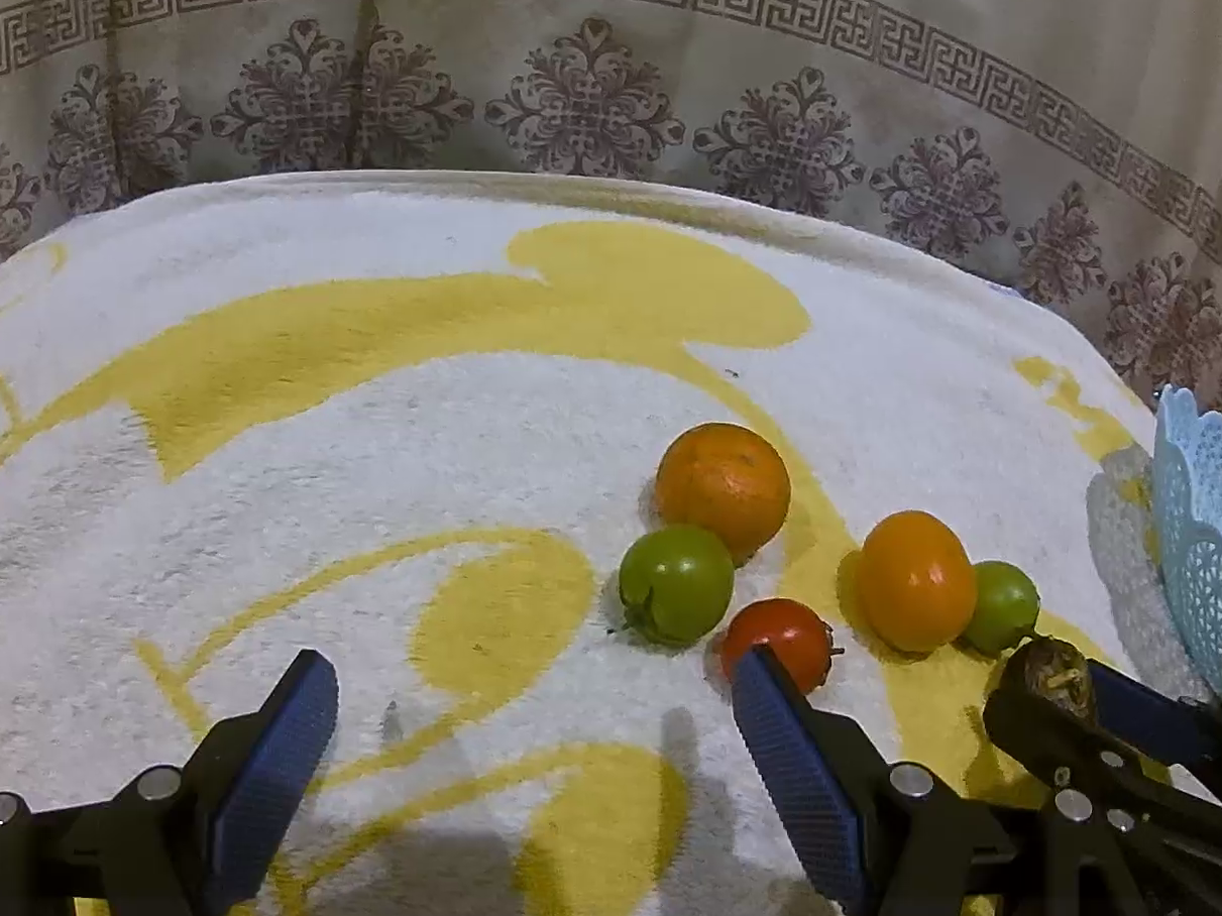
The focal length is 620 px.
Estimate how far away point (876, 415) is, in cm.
23.0
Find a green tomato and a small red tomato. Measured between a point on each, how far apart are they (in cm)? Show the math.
Green tomato: at (678, 569), depth ≈ 14.3 cm
Small red tomato: at (801, 642), depth ≈ 13.4 cm
Gap across the image ≈ 3.4 cm
Depth gap = 14.3 − 13.4 = 0.9 cm
Straight-line distance = √(gap across the image² + depth gap²) = √(3.4² + 0.9²) = 3.5 cm
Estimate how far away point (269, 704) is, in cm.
9.3
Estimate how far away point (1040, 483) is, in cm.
20.8
